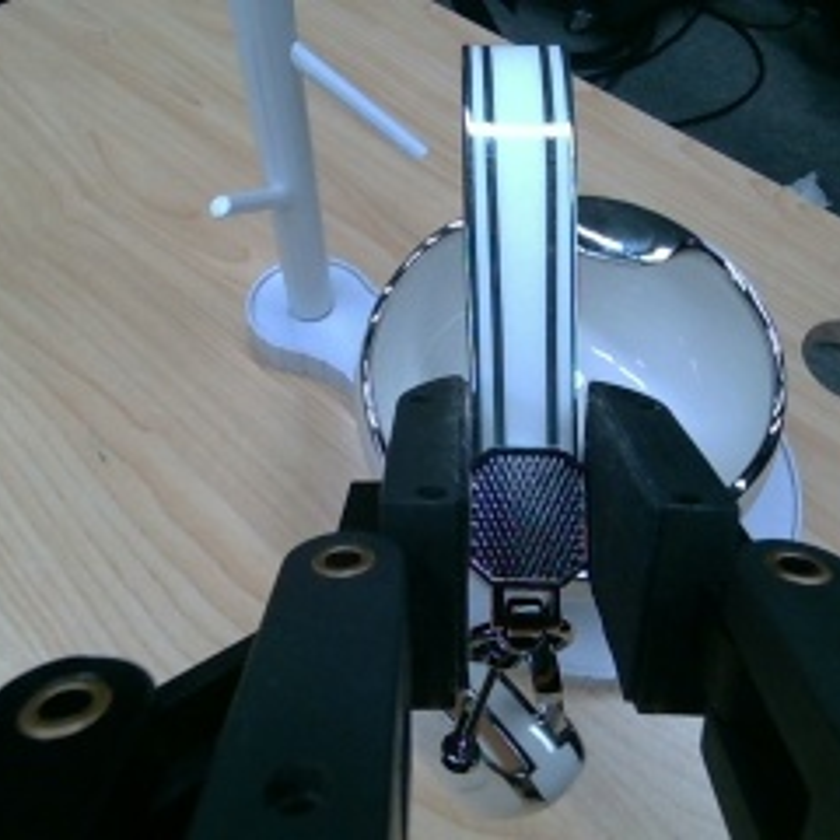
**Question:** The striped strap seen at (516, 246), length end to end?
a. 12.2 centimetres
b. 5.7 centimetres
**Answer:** b

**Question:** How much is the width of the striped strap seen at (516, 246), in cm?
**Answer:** 1.5 centimetres

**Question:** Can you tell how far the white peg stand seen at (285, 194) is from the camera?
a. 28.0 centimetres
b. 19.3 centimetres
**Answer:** a

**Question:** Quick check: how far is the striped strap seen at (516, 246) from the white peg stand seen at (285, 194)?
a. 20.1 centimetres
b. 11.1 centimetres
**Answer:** a

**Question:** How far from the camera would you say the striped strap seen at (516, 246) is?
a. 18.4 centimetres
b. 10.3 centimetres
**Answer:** b

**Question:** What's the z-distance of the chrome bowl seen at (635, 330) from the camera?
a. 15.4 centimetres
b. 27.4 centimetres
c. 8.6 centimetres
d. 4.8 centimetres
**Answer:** b

